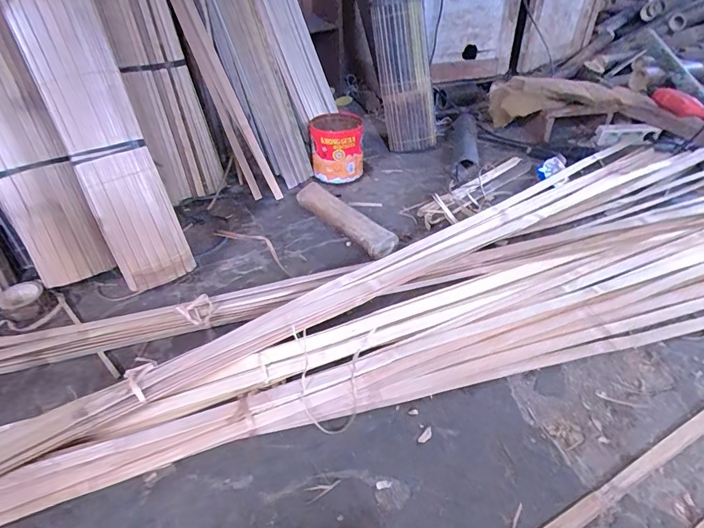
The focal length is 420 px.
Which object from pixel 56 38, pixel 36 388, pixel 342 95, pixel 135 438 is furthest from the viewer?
pixel 342 95

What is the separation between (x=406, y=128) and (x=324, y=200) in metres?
0.421

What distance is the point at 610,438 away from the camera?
0.620 metres

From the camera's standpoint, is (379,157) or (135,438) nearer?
(135,438)

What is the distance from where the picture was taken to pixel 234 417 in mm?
614

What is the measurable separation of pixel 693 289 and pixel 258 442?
2.879ft

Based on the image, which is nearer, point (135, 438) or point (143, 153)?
point (135, 438)

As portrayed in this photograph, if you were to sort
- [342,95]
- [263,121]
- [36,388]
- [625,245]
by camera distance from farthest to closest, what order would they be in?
1. [342,95]
2. [263,121]
3. [625,245]
4. [36,388]

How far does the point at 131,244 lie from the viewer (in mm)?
884

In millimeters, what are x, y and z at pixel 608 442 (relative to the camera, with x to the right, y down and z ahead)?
(377, 263, 615)

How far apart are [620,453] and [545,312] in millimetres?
258

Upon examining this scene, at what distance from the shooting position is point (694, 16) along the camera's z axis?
6.460ft

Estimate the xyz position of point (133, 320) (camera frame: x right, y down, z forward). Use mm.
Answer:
(-394, 102, 754)

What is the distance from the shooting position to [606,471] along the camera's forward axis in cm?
58.4

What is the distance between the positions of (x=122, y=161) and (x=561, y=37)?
1.731 m

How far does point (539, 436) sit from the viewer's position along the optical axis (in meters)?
0.620

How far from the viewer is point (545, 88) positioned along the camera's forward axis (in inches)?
51.61

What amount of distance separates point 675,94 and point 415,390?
1276 mm

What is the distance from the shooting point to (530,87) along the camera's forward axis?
129.7 cm

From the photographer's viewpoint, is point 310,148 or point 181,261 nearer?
point 181,261

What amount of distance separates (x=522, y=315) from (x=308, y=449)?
44.8cm

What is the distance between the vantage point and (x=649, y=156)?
1.207m

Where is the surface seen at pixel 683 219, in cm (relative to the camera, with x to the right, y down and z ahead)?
(78.9, -10.6, 99.5)
